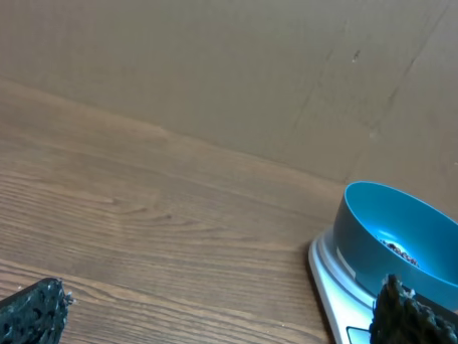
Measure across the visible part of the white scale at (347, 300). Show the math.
True size ≈ 4.7 cm
Opposite edges: (324, 306), (367, 291)
Size in pixels = sqrt((367 - 324)^2 + (306 - 291)^2) = 46 px
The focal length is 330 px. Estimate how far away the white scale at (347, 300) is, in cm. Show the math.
Distance = focal length * true size / size in pixels = 330 * 4.7 / 46 = 33.7 cm
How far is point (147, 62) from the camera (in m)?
0.550
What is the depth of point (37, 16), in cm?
51.3
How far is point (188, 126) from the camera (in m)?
0.606
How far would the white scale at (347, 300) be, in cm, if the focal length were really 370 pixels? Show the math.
Distance = focal length * true size / size in pixels = 370 * 4.7 / 46 = 37.8 cm
